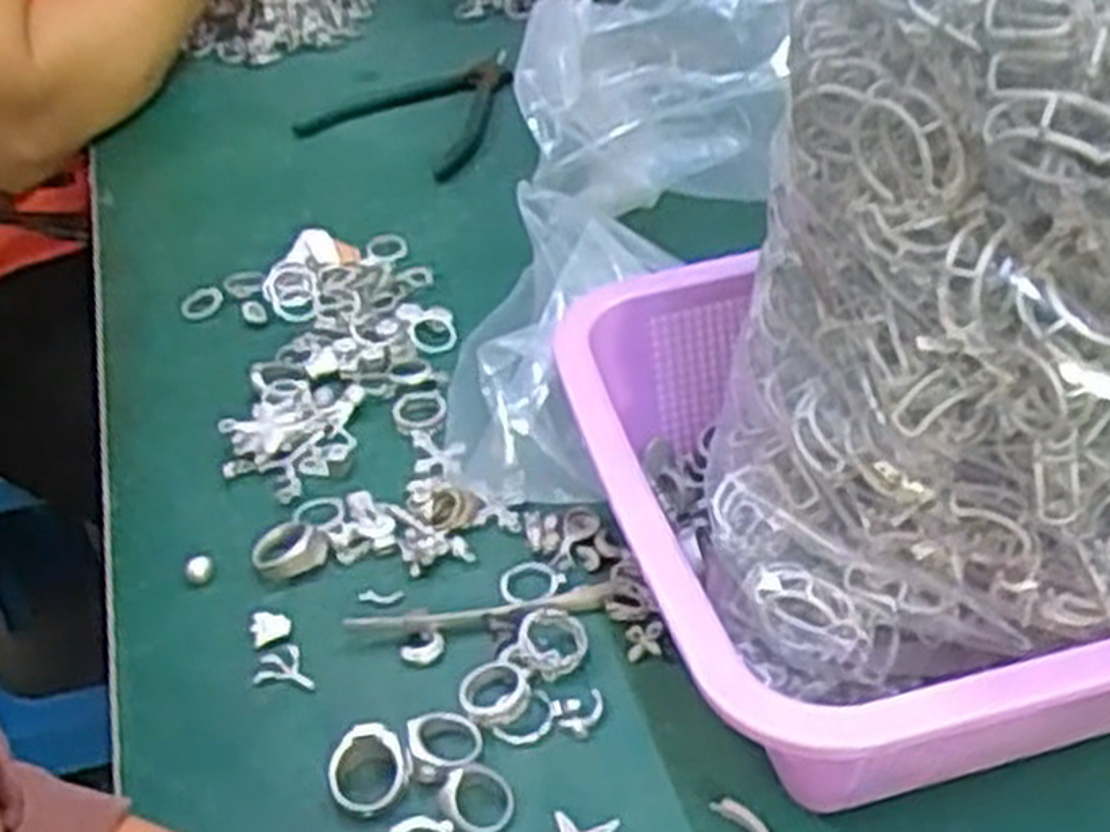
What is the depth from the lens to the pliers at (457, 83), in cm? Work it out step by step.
Edges: (295, 137), (510, 68)
Real span across the line of sight ≈ 13.9 cm
Span in pixels = sqrt((510 - 295)^2 + (137 - 68)^2) = 226 px
Focal length ≈ 1270 px
Distance from the camera = focal length * real span / span in pixels = 1270 * 13.9 / 226 = 78.1 cm
